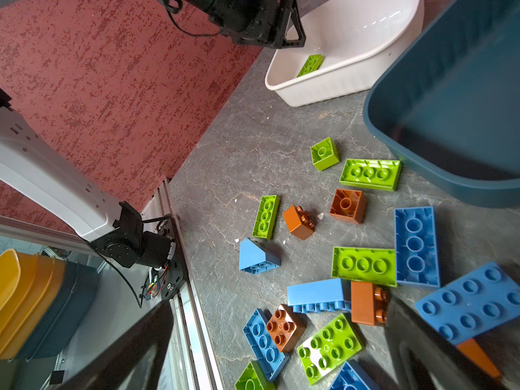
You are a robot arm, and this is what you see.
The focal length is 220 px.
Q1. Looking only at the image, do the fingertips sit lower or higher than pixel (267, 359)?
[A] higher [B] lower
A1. A

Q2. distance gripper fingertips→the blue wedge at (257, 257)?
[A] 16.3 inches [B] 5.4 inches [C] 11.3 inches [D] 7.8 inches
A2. D

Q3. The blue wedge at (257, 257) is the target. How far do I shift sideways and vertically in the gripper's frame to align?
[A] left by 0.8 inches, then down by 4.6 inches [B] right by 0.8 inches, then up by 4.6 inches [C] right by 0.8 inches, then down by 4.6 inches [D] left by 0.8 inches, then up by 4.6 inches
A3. A

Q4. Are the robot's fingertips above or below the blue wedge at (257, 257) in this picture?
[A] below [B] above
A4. A

